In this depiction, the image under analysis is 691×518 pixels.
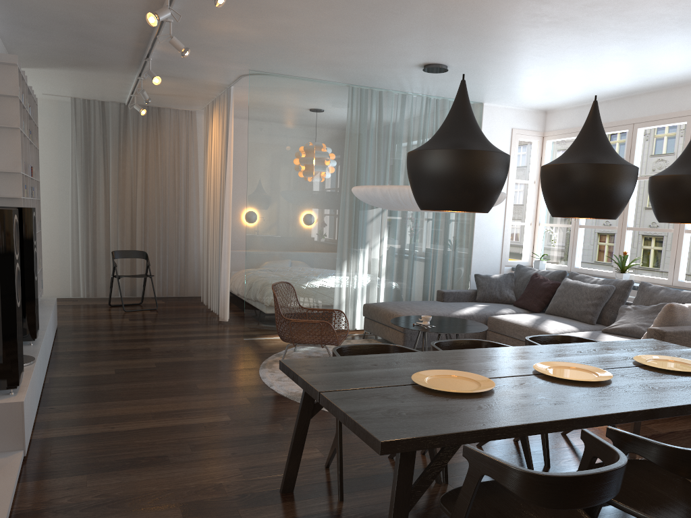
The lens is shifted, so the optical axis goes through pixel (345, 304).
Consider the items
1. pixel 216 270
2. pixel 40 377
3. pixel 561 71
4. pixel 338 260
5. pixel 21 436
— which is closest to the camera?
pixel 21 436

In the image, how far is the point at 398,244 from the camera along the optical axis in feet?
23.0

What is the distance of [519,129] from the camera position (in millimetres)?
7423

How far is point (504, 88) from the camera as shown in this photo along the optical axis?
20.9 feet

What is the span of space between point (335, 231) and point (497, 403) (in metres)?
4.57

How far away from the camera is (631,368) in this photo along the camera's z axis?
3000 mm

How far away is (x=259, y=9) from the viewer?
13.9 ft

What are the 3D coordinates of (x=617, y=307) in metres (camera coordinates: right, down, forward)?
(2.62, 0.04, 5.76)

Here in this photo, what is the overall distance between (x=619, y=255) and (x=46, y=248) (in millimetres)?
7518

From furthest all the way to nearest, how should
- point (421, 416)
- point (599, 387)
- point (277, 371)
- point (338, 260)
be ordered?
point (338, 260) > point (277, 371) > point (599, 387) > point (421, 416)

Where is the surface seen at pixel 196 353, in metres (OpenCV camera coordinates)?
(-1.43, 0.48, 5.72)

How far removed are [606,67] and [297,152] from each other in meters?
3.07

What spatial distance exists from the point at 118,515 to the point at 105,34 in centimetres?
410

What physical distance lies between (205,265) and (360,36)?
173 inches

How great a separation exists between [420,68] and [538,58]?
109 centimetres

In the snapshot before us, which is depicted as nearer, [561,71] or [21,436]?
[21,436]

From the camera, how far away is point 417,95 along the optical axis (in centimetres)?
681

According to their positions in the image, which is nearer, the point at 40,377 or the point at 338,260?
the point at 40,377

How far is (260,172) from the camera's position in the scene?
246 inches

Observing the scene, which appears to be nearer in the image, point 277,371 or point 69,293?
point 277,371

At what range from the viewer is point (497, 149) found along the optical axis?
229 centimetres

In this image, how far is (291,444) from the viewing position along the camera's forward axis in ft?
9.52

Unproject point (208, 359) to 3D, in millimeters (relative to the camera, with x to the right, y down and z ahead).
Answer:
(-1263, 517, 5514)
